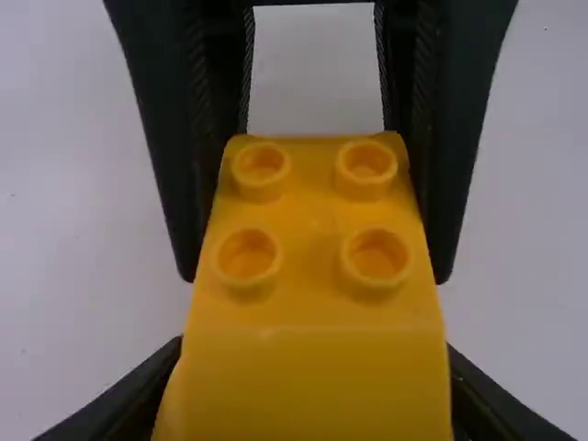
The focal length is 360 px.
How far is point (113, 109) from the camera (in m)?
0.16
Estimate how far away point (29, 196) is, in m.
0.14
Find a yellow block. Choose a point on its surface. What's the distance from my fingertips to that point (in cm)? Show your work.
Where the fingertips would meet: pixel (303, 354), depth ≈ 9.5 cm
Yellow block: pixel (315, 339), depth ≈ 4.7 cm
Ahead = object depth − fingertip depth = 4.7 − 9.5 = -4.8 cm
Right of the fingertips ≈ 0.1 cm
Down from the fingertips ≈ -1.9 cm
Total distance = √(ahead² + right² + down²) = √((-4.8)² + 0.1² + (-1.9)²) = 5.2 cm
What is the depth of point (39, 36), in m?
0.20
